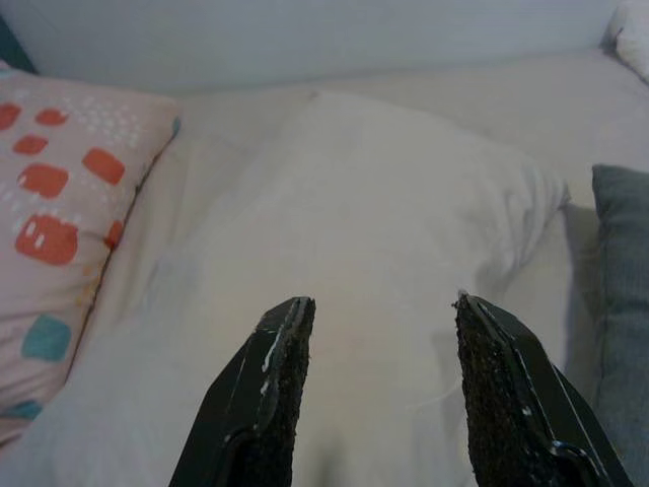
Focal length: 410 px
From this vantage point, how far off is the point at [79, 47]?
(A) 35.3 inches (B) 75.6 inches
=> A
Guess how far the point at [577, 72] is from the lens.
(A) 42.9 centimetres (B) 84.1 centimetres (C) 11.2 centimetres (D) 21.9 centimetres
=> B
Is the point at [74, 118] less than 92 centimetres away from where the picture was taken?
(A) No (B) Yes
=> B
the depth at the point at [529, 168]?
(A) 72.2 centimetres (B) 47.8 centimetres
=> B
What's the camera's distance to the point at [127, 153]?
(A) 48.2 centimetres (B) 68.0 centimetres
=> B
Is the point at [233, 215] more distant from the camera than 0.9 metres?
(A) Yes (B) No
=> B
